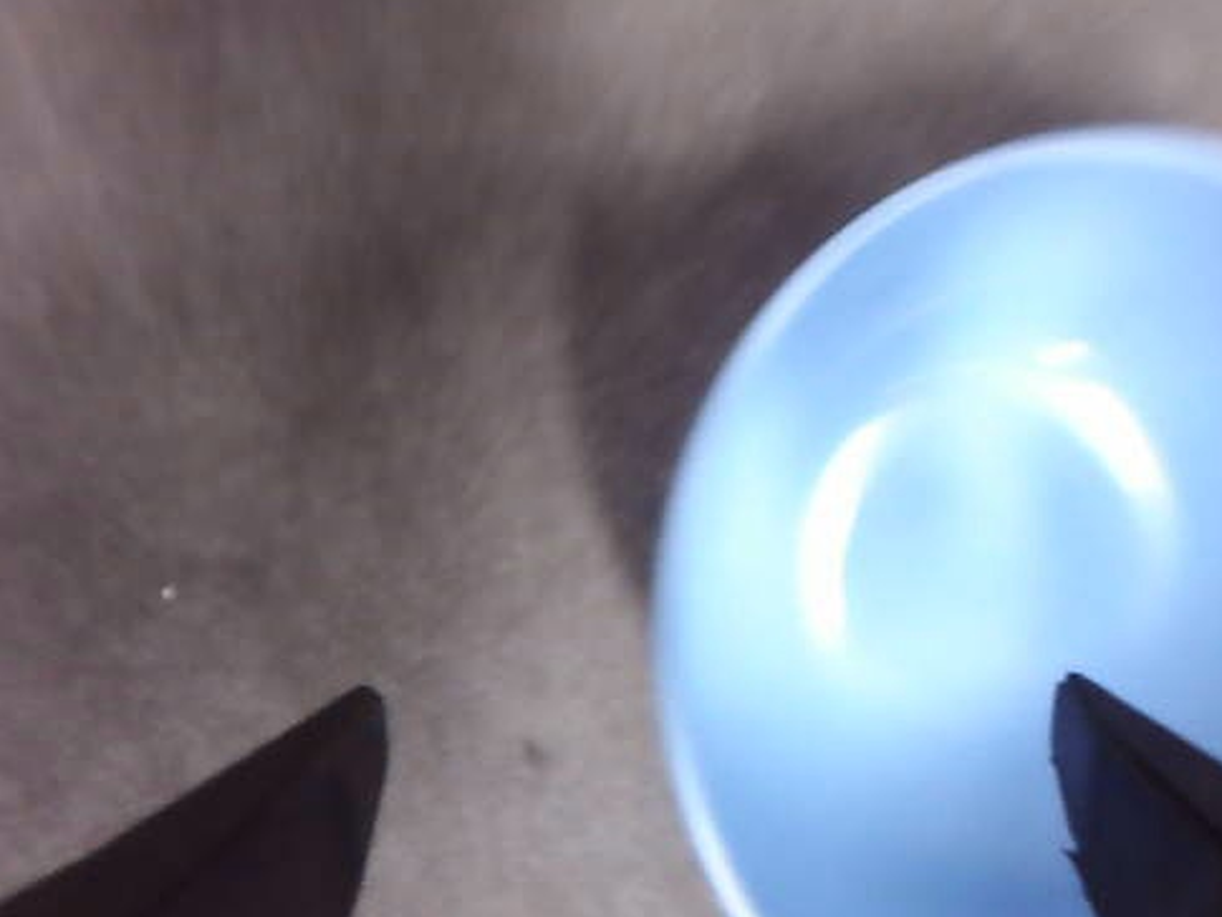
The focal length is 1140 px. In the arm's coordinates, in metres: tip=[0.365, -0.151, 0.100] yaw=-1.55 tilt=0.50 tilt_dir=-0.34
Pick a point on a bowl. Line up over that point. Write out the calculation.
Bowl: pixel (1109, 592)
Where the gripper would land: (675, 675)
Offset right in the image ≈ 0.084 m
Offset up in the image ≈ 0.010 m
Image right, in the arm's axes = (cos(yaw), sin(yaw)) = (cos(-1.55), sin(-1.55)) = (0.021, -1.000)
Image up, in the arm's axes = (-sin(yaw), cos(yaw)) = (1.000, 0.021)
Move = offset right * image right + offset up * image up = 0.084 * (0.021, -1.000) + 0.010 * (1.000, 0.021) = (0.012, -0.084) m
New position = tip + move = (0.365, -0.151) + (0.012, -0.084) = (0.377, -0.235) m
Length of the move = sqrt(0.012^2 + (-0.084)^2) = 0.085 m
Lined up already (within 0.02 m)? 0.085 >= 0.02, so no
